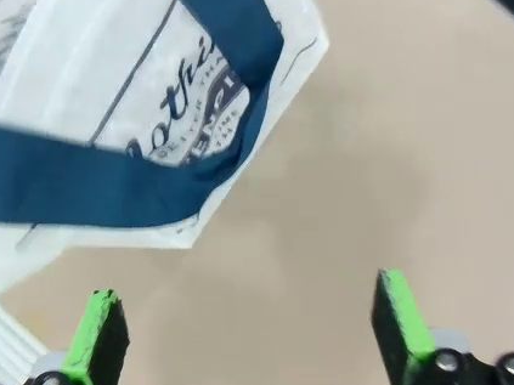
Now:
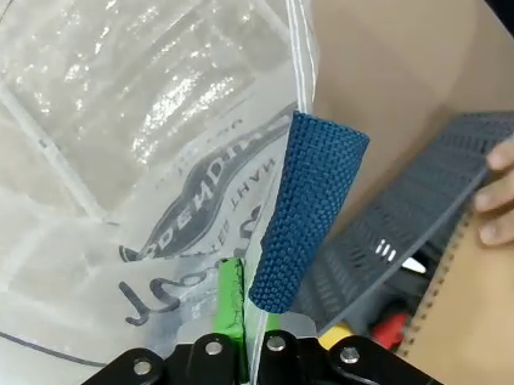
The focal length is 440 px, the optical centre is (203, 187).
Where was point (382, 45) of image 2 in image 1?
[395, 55]
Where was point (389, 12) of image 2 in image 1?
[396, 24]
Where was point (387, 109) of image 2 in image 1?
[411, 113]
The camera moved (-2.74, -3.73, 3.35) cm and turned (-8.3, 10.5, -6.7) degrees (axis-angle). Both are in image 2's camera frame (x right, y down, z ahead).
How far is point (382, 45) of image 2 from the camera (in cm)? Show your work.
Same point in image 1: (395, 55)
Lens distortion: too large to triangulate
Depth by eye ≈ 34.5 cm
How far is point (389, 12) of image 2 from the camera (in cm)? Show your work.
Same point in image 1: (396, 24)
Lens distortion: too large to triangulate
Depth by eye ≈ 33.9 cm
